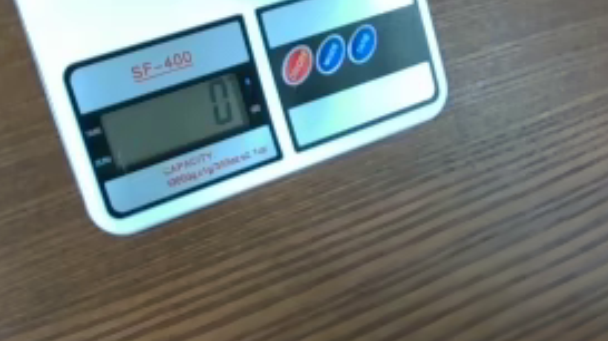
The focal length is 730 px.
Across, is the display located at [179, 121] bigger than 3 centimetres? No
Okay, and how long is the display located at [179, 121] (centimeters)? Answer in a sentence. I'd put the display located at [179, 121] at 5.0 centimetres.
